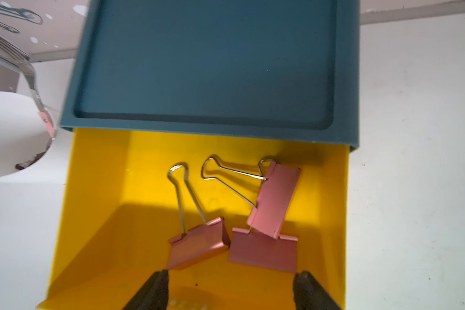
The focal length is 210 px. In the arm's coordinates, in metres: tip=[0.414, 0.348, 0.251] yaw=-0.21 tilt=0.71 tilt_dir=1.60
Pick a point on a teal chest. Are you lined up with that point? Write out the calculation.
Teal chest: at (214, 51)
Where the gripper would land if lowered straight down: (248, 254)
Offset right in the image ≈ -0.012 m
Offset up in the image ≈ 0.118 m
Image right, in the arm's axes = (cos(yaw), sin(yaw)) = (cos(-0.21), sin(-0.21)) = (0.978, -0.208)
Image up, in the arm's axes = (-sin(yaw), cos(yaw)) = (0.208, 0.978)
Move = offset right × image right + offset up × image up = -0.012 × (0.978, -0.208) + 0.118 × (0.208, 0.978) = (0.013, 0.118) m
Goal = tip + move = (0.414, 0.348) + (0.013, 0.118) = (0.427, 0.466) m
Length of the move = √(0.013² + 0.118²) = 0.119 m
Lined up (within 0.02 m)? 0.119 ≥ 0.02, so no
